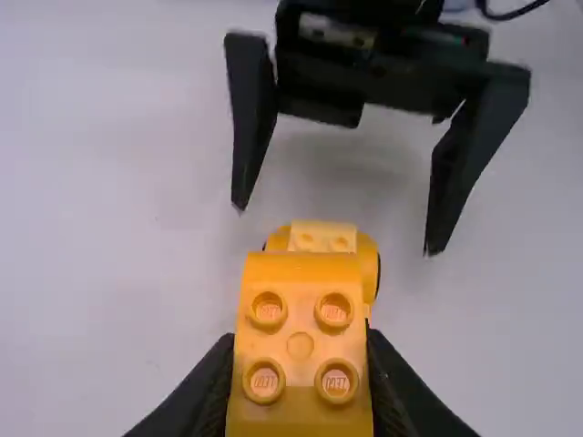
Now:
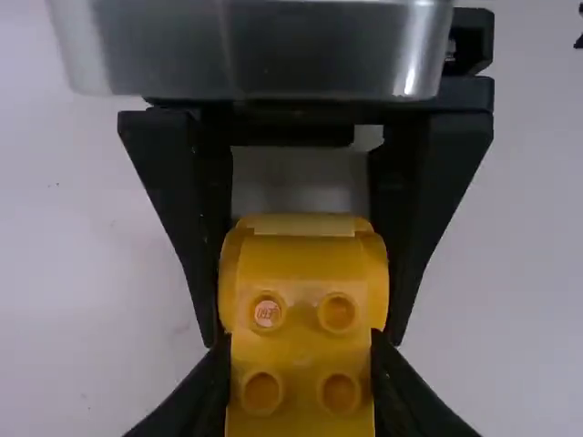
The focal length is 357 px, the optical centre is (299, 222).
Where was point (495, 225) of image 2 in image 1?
[467, 279]
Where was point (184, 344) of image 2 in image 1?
hidden
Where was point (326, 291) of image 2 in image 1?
moved
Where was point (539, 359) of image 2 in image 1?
[505, 379]
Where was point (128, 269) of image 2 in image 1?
[195, 287]
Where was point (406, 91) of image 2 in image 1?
moved
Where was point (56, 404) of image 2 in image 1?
[128, 378]
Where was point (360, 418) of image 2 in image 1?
moved
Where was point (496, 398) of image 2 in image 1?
[471, 406]
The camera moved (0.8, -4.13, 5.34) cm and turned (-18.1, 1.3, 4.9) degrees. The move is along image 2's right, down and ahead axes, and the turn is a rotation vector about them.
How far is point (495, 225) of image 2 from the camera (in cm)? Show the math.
Same point in image 1: (467, 279)
Lens distortion: small
With the camera's turn undone = (467, 279) rotated by (18.1, -1.3, -4.9) degrees = (458, 151)
Disparity in y = 151 - 225 = -74 px
Pixels from centre = 151 - 222 = -71 px
Depth = (focal length · move down - pixels from centre · move ahead) / disparity = (357 · (-4.13) - (-71) · 5.34) / (-74) = (-1474.41 - (-379.14)) / (-74) = -1095.27 / (-74) = 14.8 cm
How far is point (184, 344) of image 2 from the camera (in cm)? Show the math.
Same point in image 1: hidden, so can't triangulate
Depth ≈ 13.6 cm
